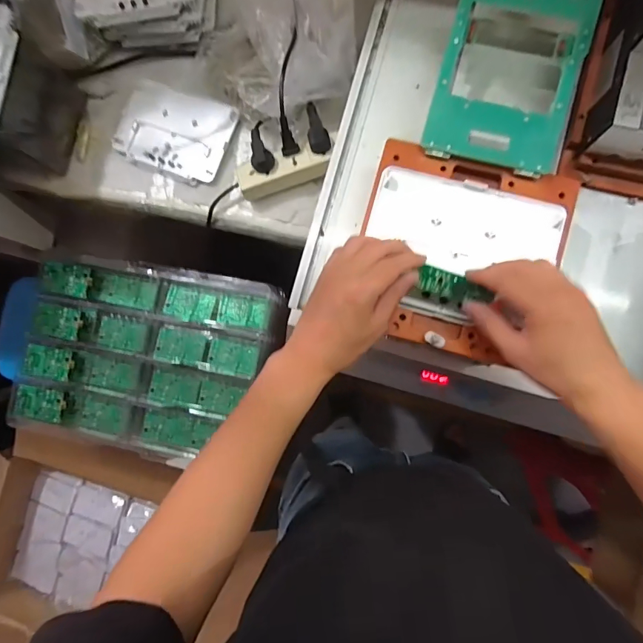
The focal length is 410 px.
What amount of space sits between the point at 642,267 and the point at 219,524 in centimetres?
50.9

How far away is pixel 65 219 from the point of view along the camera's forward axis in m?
0.92

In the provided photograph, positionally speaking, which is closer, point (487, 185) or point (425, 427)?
point (487, 185)

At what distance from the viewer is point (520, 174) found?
415 mm

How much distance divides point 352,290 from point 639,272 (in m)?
0.35

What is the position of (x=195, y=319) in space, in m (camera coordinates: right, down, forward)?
(-0.250, -0.004, 0.821)

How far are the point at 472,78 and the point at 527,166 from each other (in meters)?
0.14

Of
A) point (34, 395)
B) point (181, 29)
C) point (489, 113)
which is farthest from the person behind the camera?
point (34, 395)

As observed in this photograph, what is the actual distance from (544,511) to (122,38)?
1557mm

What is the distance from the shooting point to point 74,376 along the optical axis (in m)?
0.82

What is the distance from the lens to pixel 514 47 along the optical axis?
0.46 metres

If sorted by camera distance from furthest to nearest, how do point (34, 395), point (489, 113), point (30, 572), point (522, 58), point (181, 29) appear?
point (30, 572) > point (34, 395) > point (181, 29) > point (522, 58) > point (489, 113)

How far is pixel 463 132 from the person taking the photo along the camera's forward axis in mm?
412

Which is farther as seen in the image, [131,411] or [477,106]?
[131,411]

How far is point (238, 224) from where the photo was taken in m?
0.67

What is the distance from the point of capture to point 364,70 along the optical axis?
0.51 meters

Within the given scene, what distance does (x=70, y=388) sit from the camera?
2.698 ft

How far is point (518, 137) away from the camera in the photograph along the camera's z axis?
0.41 metres

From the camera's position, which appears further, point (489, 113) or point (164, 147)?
point (164, 147)

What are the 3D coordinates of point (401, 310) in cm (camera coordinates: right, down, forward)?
(8.2, -1.2, 42.1)

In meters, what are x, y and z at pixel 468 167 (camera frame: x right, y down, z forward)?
(0.151, -0.159, 0.425)

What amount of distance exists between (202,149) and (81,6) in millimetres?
262

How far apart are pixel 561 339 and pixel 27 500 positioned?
1401mm
